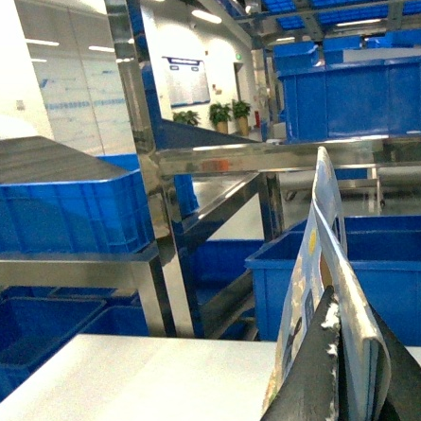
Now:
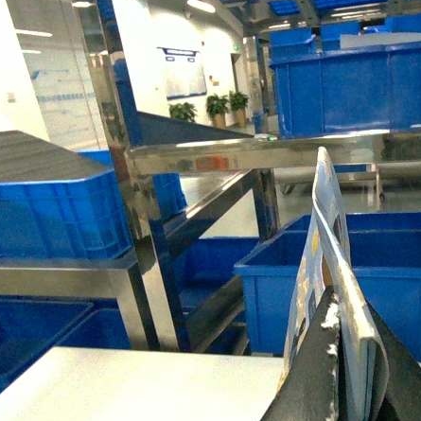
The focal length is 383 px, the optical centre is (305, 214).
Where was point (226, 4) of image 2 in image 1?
[237, 20]
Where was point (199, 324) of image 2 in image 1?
[210, 315]
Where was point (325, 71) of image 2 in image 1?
[330, 83]
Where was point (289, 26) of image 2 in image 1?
[293, 39]
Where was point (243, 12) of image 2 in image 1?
[252, 27]
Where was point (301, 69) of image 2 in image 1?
[307, 80]
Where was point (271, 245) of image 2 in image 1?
[278, 243]
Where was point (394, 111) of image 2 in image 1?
[393, 119]
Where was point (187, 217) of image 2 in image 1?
[199, 217]
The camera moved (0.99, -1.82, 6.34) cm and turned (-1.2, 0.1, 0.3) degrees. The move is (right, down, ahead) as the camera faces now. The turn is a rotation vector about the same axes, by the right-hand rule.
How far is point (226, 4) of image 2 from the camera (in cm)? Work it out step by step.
Same point in image 1: (237, 20)
Lens distortion: small
With the camera's turn undone = (237, 20) rotated by (1.2, -0.1, -0.3) degrees = (235, 10)
Disparity in x = 235 − 226 = 9 px, too small to triangulate
Depth by eye ≈ 92.5 cm
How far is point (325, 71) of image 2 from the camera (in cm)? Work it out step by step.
Same point in image 1: (330, 83)
Lens distortion: small
With the camera's turn undone = (330, 83) rotated by (1.2, -0.1, -0.3) degrees = (329, 74)
Disparity in x = 329 − 325 = 4 px, too small to triangulate
Depth by eye ≈ 76.8 cm
